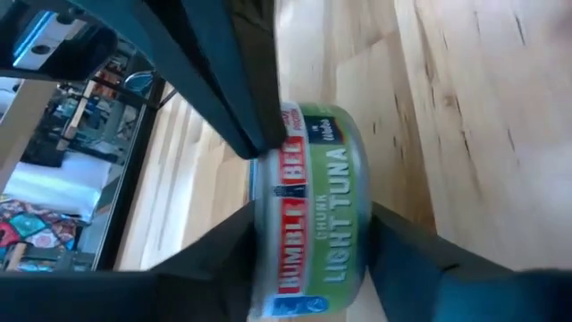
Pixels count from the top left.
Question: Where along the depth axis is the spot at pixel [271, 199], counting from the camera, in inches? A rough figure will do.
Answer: It's about 3 inches away.

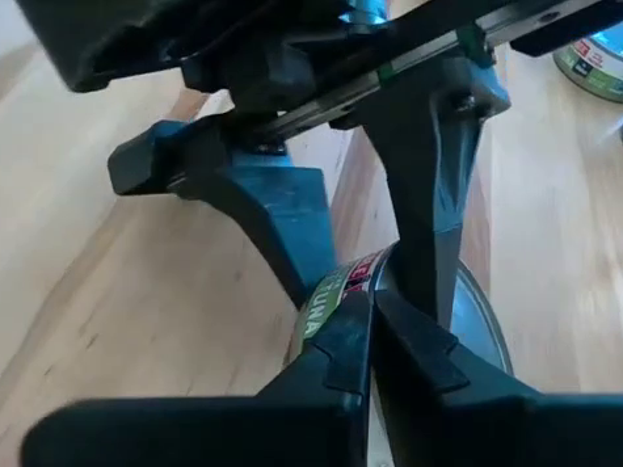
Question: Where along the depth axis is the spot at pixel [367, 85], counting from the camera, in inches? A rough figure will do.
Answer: It's about 5 inches away.

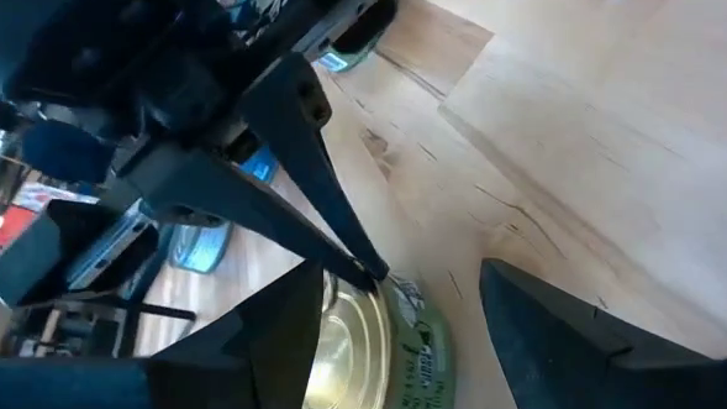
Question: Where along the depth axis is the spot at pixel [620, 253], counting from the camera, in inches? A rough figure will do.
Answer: It's about 4 inches away.

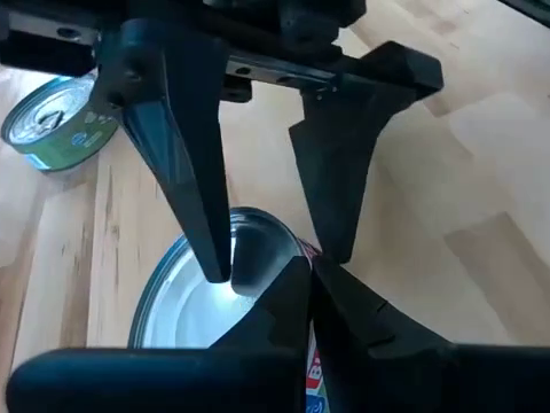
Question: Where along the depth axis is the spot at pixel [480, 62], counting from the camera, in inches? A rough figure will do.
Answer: It's about 9 inches away.

